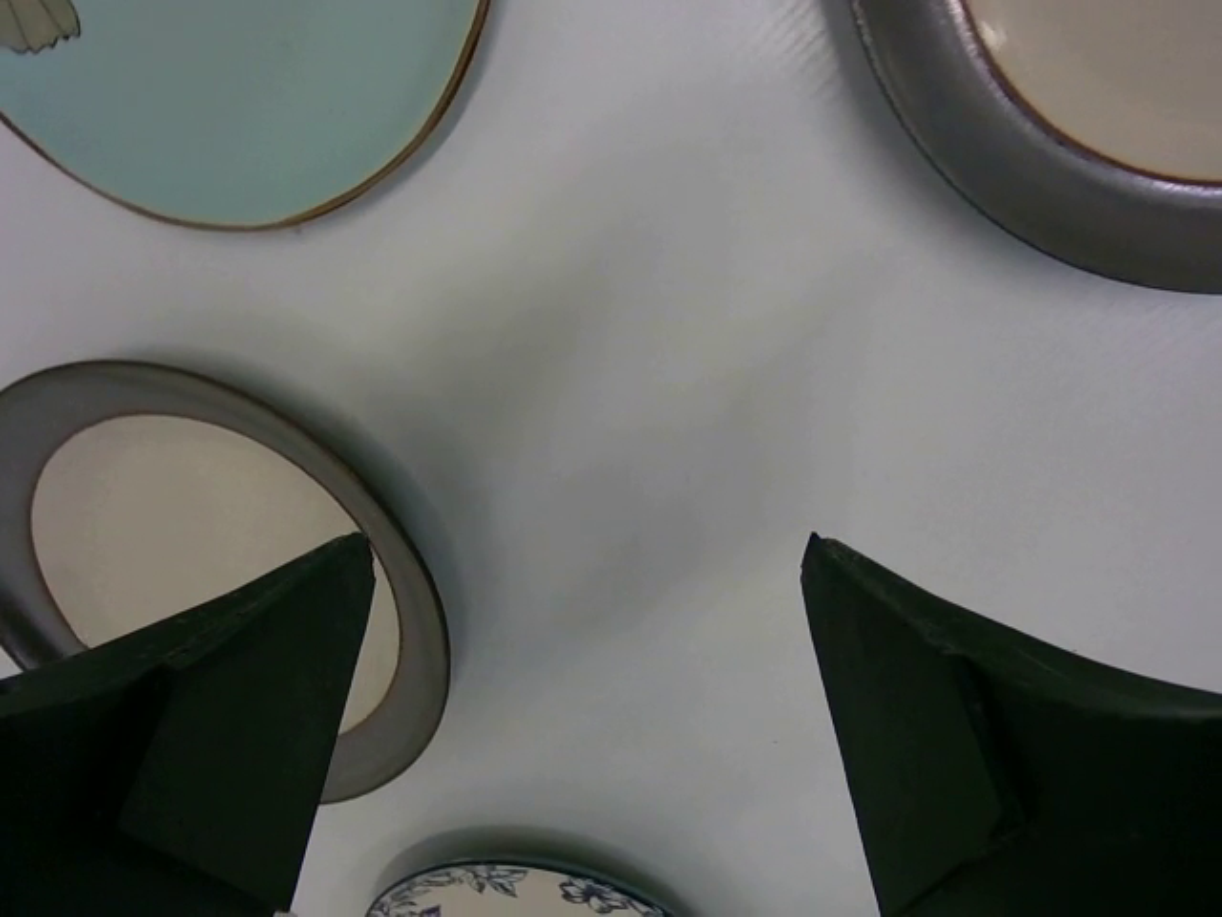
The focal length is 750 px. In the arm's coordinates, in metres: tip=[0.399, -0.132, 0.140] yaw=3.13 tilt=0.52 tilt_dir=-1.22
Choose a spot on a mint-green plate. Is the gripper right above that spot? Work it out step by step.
Mint-green plate: at (205, 113)
Spot straight below the gripper: (669, 379)
Error right in the image ≈ -0.156 m
Error up in the image ≈ 0.088 m
Image right, in the arm's axes = (cos(yaw), sin(yaw)) = (cos(3.13), sin(3.13)) = (-1.000, 0.012)
Image up, in the arm's axes = (-sin(yaw), cos(yaw)) = (-0.012, -1.000)
Move = error right × image right + error up × image up = -0.156 × (-1.000, 0.012) + 0.088 × (-0.012, -1.000) = (0.155, -0.090) m
Goal = tip + move = (0.399, -0.132) + (0.155, -0.090) = (0.554, -0.222) m
Length of the move = √(0.155² + (-0.090)²) = 0.179 m
Lined up (within 0.02 m)? 0.179 ≥ 0.02, so no
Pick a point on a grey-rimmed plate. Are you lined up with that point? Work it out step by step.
Grey-rimmed plate: at (58, 402)
Spot straight below the gripper: (669, 379)
Error right in the image ≈ -0.234 m
Error up in the image ≈ -0.012 m
Image right, in the arm's axes = (cos(yaw), sin(yaw)) = (cos(3.13), sin(3.13)) = (-1.000, 0.012)
Image up, in the arm's axes = (-sin(yaw), cos(yaw)) = (-0.012, -1.000)
Move = error right × image right + error up × image up = -0.234 × (-1.000, 0.012) + (-0.012) × (-0.012, -1.000) = (0.234, 0.009) m
Goal = tip + move = (0.399, -0.132) + (0.234, 0.009) = (0.633, -0.123) m
Length of the move = √(0.234² + 0.009²) = 0.234 m
Lined up (within 0.02 m)? 0.234 ≥ 0.02, so no
